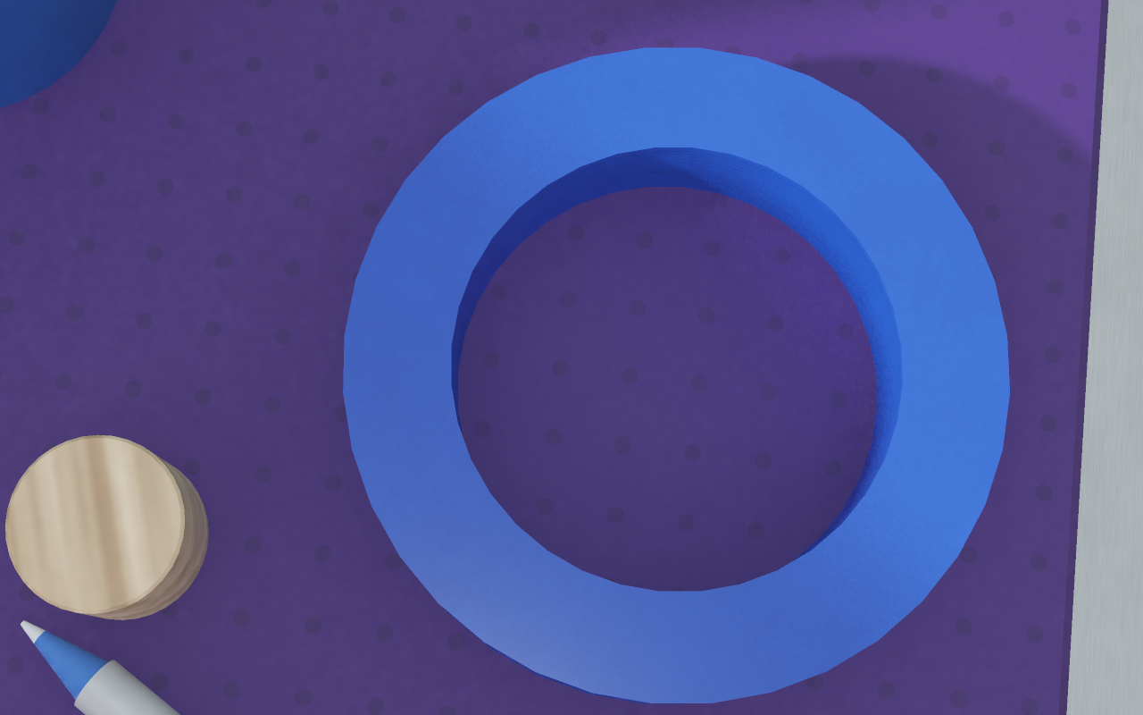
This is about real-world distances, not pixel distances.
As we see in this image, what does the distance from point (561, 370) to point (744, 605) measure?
0.058m

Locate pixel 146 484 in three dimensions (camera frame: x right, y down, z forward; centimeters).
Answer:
(-7.1, 2.1, 30.0)

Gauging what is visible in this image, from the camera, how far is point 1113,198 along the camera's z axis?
1.027m

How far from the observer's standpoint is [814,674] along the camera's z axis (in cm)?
29.5

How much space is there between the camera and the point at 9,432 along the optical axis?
32.4 centimetres

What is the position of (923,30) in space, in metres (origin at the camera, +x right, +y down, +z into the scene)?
(0.066, -0.062, 0.341)

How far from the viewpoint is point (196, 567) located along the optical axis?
316 mm

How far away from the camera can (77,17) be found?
0.321 metres

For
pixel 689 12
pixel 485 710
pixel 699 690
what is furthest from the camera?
pixel 689 12

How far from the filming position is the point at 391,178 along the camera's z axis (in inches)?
13.16

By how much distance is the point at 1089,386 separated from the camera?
1007mm

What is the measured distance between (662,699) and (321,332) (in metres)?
0.092

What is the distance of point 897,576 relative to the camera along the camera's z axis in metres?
0.298

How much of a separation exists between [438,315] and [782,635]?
0.078 m

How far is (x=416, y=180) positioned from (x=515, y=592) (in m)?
0.072

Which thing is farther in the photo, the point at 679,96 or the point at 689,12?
the point at 689,12

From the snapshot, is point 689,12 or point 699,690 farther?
point 689,12

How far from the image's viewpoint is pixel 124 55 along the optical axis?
0.338 m

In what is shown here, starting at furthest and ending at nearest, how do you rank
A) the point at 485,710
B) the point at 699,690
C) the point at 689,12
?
the point at 689,12
the point at 485,710
the point at 699,690

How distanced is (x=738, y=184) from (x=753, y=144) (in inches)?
0.60

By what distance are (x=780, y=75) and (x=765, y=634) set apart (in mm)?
96

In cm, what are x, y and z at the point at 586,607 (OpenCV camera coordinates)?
(0.2, 4.1, 29.6)
